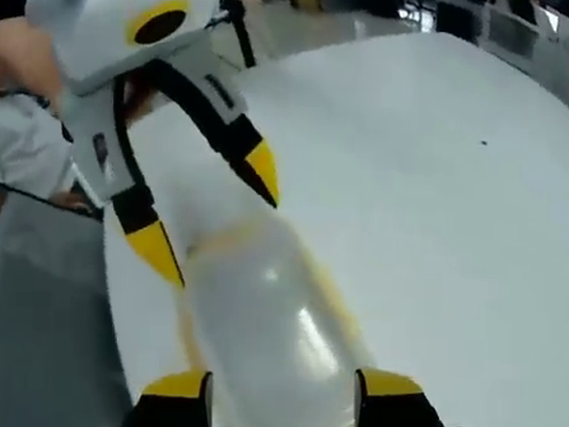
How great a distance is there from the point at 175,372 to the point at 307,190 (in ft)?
0.83

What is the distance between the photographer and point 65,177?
1.918 ft

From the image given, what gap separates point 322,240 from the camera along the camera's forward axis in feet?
0.93

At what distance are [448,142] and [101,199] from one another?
43.1 cm

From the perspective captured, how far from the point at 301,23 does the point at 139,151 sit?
12.075 feet

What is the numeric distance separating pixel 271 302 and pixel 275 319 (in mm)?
17

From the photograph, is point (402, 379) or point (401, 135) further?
point (401, 135)

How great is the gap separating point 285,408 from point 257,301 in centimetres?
10.8

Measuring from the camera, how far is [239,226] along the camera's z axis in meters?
0.31

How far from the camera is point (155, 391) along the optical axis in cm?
7.0

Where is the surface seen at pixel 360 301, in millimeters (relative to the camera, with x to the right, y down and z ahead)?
(72, 81, 237)

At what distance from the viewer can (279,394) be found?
0.20 metres

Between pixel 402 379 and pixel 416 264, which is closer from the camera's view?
pixel 402 379

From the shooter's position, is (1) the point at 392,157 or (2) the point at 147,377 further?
(1) the point at 392,157

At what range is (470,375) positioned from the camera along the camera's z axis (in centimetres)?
17.2

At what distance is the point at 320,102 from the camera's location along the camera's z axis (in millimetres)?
447

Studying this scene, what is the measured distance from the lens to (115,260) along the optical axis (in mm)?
313

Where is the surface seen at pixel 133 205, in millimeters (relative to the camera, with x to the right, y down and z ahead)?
(-80, -6, 127)

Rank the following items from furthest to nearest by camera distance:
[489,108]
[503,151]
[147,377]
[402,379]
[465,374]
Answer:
[489,108] → [503,151] → [147,377] → [465,374] → [402,379]

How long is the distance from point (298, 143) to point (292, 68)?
0.30m

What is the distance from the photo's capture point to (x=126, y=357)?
0.23m

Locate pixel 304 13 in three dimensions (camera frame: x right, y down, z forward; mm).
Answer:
(332, -3255, 3463)

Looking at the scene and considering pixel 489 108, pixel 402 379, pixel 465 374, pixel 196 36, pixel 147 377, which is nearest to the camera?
pixel 402 379
